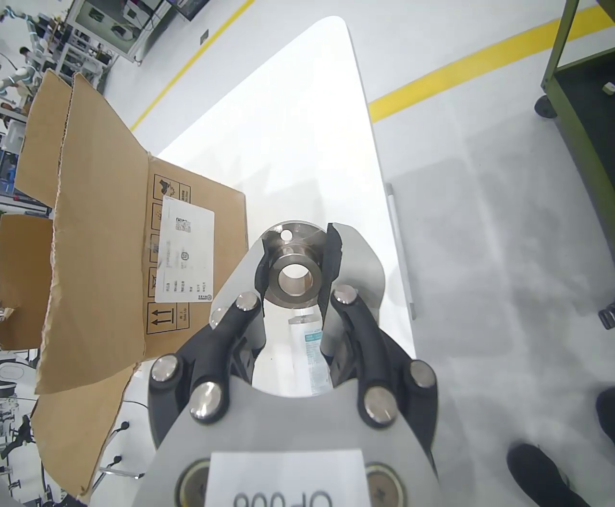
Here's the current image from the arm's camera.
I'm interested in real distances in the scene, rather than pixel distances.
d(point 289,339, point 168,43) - 3502 mm
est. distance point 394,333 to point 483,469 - 816 mm
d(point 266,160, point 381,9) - 1234 mm
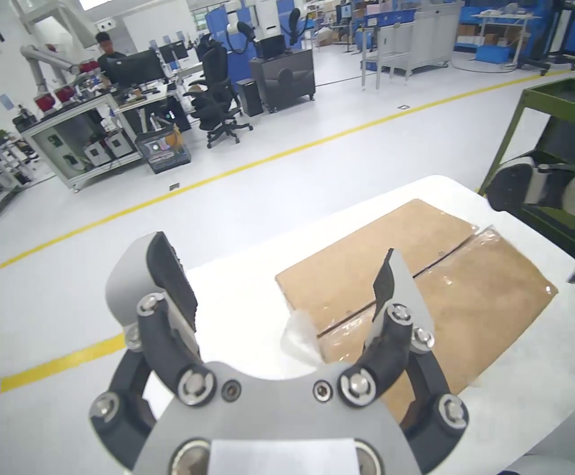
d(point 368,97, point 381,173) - 1975 mm
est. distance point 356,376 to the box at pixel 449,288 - 297 mm
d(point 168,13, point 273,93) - 3835 mm
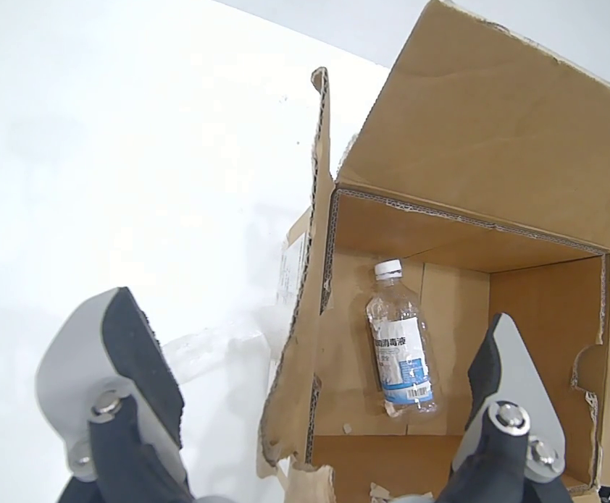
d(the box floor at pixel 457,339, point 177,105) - 444 mm
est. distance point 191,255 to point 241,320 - 88 mm
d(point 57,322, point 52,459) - 133 mm
